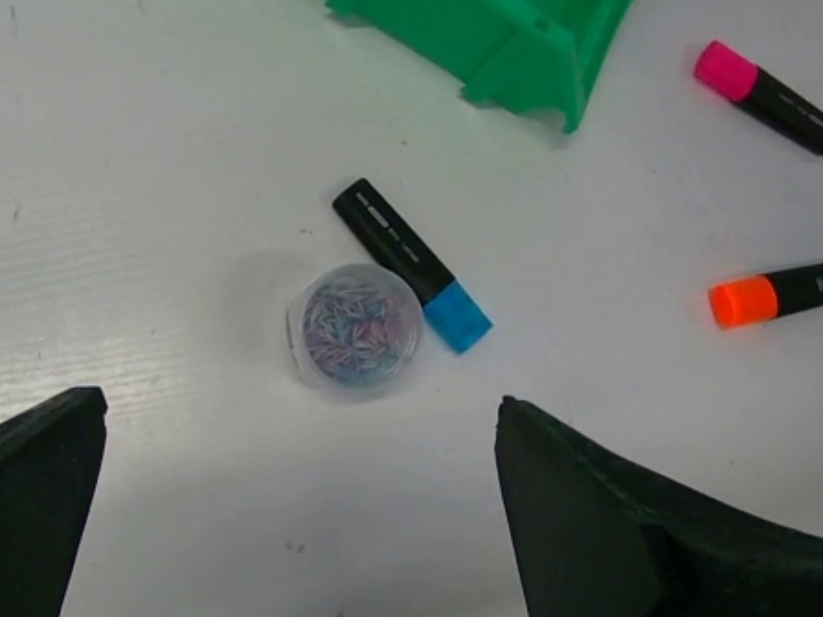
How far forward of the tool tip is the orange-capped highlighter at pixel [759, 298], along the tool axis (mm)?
196 millimetres
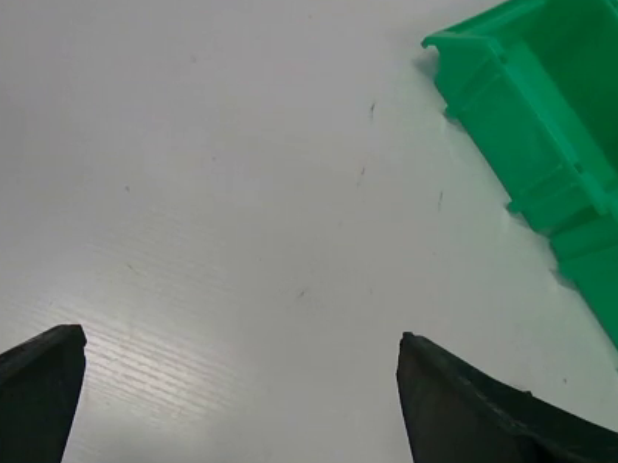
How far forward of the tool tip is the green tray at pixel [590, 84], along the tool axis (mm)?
327 millimetres
